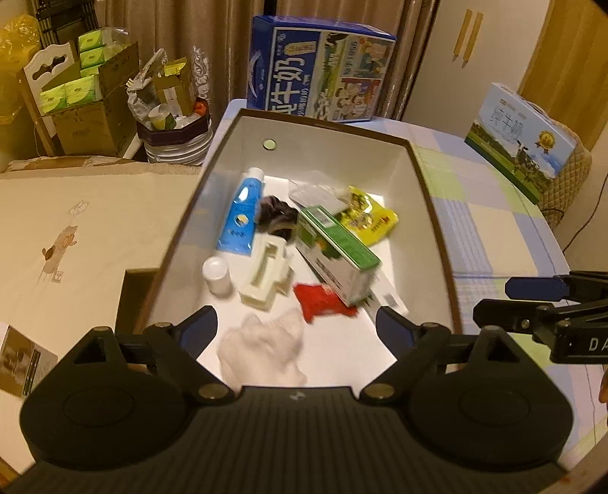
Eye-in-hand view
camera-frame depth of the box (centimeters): 27
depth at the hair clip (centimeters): 31
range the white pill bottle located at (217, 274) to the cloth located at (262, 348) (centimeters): 9
